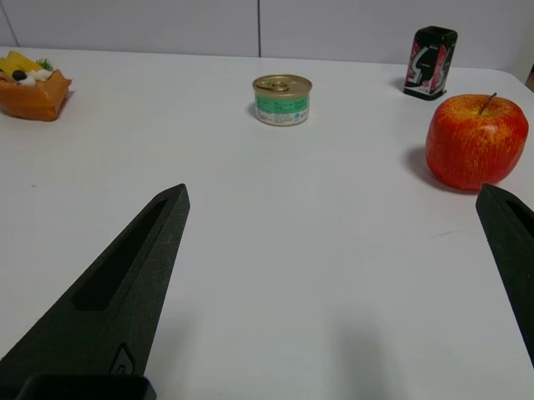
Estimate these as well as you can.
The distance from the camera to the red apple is 28.9 cm.
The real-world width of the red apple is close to 7.4 cm.
